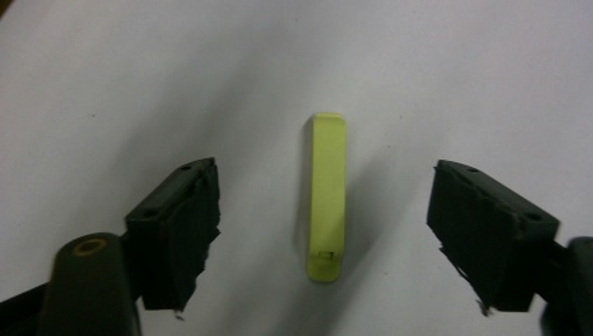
Along its longest axis, the bar measures 7 centimetres.
The bar is at a depth of 12 centimetres.
